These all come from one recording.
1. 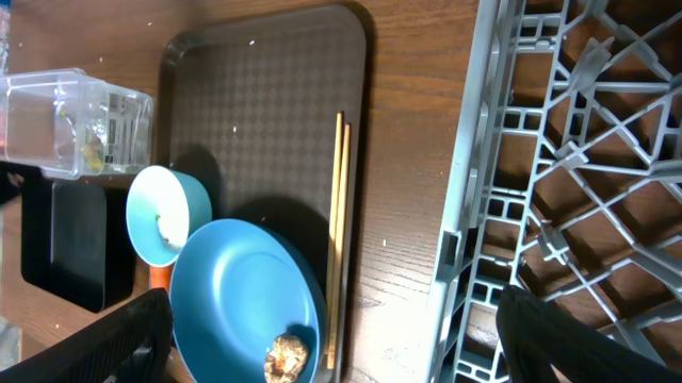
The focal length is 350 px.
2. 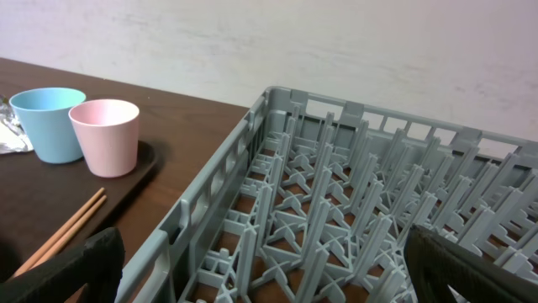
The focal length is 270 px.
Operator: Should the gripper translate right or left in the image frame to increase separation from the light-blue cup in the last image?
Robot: right
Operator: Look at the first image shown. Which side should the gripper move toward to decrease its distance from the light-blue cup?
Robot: left
